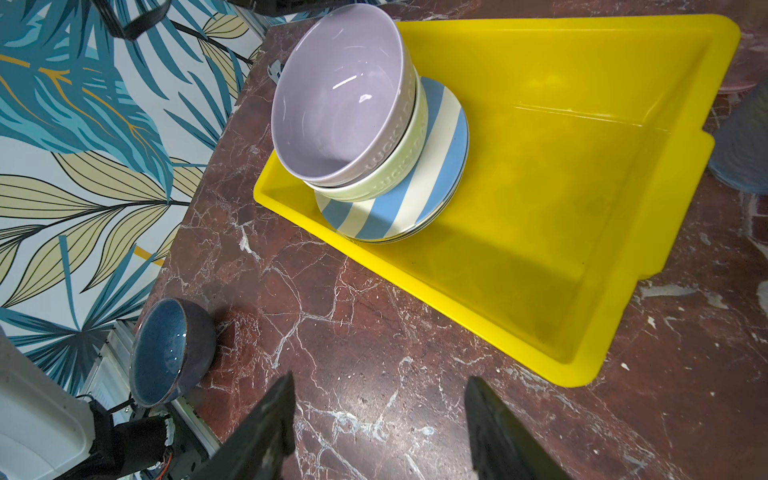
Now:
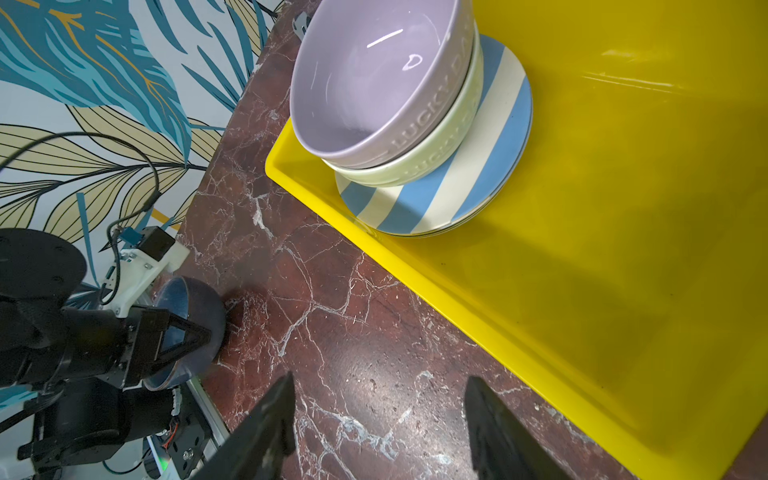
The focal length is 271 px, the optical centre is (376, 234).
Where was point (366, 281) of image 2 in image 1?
[349, 287]
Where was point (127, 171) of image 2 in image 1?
[109, 210]
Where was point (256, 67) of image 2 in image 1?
[234, 108]
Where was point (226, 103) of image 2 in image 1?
[207, 142]
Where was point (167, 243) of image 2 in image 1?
moved
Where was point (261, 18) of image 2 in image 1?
[238, 65]
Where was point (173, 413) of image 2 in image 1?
[166, 443]
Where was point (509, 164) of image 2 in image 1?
[455, 175]
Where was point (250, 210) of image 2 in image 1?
[236, 237]
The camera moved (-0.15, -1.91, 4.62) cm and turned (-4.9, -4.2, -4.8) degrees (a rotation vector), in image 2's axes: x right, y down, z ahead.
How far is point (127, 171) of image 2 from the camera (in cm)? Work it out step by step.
Same point in image 1: (109, 210)
Lens distortion: small
Without the rotation = (109, 210) rotated by (4.9, 4.2, 4.8) degrees = (146, 168)
Parallax in x = 146 - 127 = 19 px
Pixels from centre = 146 - 376 = -230 px
Depth = (focal length · move right - pixels from centre · move ahead) / parallax = (271 · (-0.15) - (-230) · 4.62) / 19 = (-40.65 - (-1062.6)) / 19 = 1021.95 / 19 = 53.8 cm
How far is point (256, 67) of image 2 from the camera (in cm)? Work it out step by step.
Same point in image 1: (234, 108)
Lens distortion: small, but non-square pixels can throw off triangulation
Depth ≈ 56.4 cm
